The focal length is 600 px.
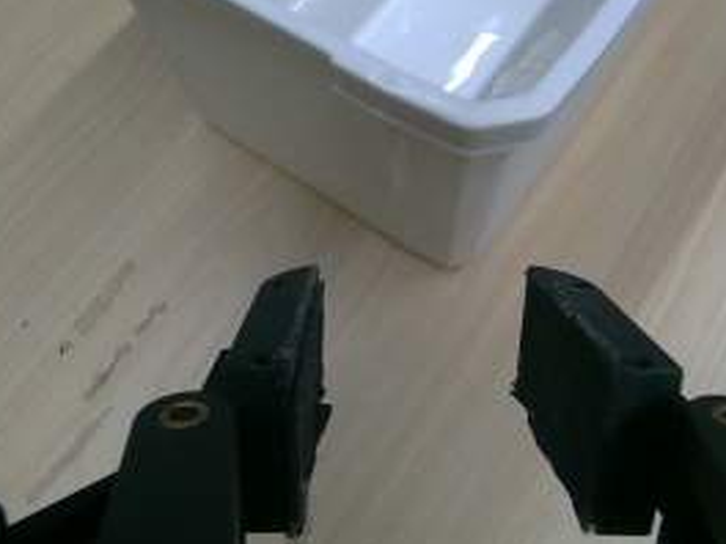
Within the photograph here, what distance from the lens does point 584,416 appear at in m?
0.079

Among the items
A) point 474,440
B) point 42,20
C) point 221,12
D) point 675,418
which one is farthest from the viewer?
point 42,20

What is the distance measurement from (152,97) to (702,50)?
0.278m

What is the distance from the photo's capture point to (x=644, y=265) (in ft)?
0.841

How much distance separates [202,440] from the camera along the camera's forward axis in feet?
0.210

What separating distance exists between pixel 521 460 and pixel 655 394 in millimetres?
175

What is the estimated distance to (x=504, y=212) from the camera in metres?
0.242

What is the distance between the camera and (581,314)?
8.3 centimetres

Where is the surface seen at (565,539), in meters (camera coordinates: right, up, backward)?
(0.076, -0.101, -0.222)

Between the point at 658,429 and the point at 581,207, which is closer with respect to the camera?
the point at 658,429

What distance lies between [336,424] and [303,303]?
16.2cm

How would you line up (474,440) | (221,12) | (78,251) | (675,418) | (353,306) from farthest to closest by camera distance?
(78,251), (353,306), (474,440), (221,12), (675,418)

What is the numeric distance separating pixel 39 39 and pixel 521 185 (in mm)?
274

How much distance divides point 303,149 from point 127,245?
0.103 meters

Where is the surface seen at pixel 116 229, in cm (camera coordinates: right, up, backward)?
(-11.6, 2.0, -28.4)

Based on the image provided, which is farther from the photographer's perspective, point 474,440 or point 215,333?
point 215,333

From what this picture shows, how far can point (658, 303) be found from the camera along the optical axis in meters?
0.250

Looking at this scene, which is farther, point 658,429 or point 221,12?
point 221,12

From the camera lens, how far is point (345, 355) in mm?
253

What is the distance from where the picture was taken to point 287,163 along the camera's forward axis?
268mm

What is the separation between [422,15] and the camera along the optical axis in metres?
0.311

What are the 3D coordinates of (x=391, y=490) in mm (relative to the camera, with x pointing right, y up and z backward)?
(11, -86, -233)
